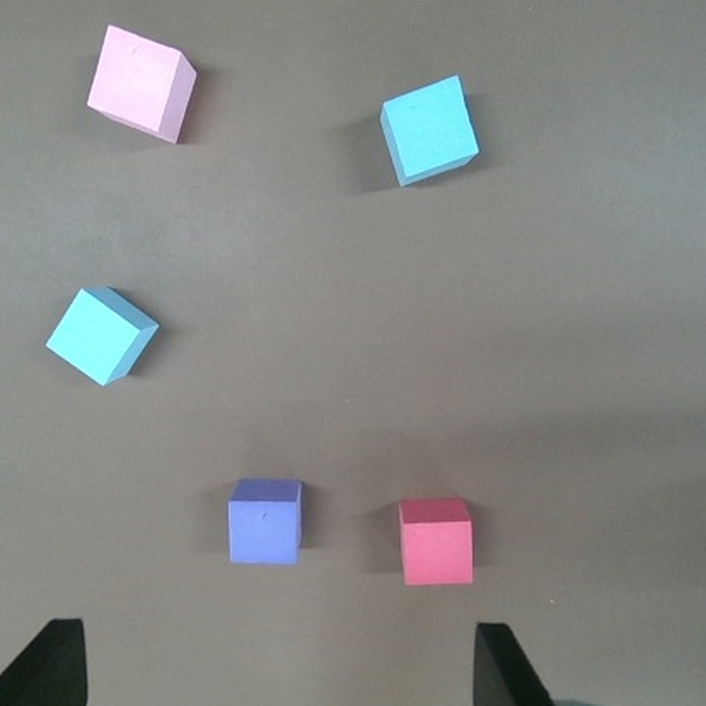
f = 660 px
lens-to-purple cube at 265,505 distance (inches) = 23.1
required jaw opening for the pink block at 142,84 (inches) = 2.9
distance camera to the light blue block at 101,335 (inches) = 22.0
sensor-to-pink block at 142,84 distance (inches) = 20.3
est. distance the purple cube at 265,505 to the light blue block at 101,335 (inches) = 8.0
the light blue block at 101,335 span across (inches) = 2.8
